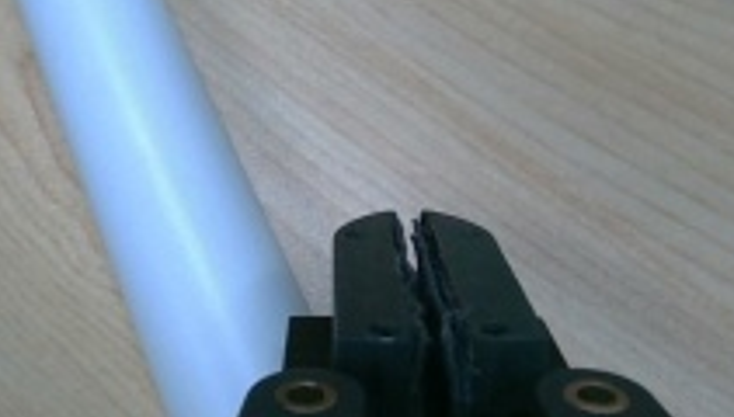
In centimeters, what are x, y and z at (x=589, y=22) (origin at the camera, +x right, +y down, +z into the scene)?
(4.2, -3.5, 14.6)

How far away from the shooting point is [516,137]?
13.8 cm

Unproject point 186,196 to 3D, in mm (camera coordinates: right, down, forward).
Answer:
(-29, -2, 122)

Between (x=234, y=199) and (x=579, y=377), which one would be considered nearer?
(x=579, y=377)

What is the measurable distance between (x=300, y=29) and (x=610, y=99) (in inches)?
2.35

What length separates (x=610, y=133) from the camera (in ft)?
0.451

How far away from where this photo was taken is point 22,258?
5.19 inches

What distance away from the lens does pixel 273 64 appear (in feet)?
0.476

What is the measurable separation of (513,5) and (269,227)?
6.5 centimetres

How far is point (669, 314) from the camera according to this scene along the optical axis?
12.5 cm

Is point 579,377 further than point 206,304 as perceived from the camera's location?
No

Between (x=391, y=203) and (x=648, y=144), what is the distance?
47 mm

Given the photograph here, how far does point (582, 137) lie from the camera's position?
0.138 meters

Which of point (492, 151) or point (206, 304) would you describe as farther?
point (492, 151)

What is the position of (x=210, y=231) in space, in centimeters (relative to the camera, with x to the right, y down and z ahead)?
(-2.5, 0.4, 11.9)

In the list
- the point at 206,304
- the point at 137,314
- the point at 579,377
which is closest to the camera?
the point at 579,377

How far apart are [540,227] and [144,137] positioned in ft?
0.226

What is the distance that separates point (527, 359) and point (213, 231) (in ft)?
0.200

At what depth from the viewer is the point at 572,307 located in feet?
0.412

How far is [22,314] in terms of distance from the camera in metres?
0.128

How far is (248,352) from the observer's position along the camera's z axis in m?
0.093

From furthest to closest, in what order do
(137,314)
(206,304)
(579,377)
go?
(137,314) → (206,304) → (579,377)

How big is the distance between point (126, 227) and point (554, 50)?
0.084 metres
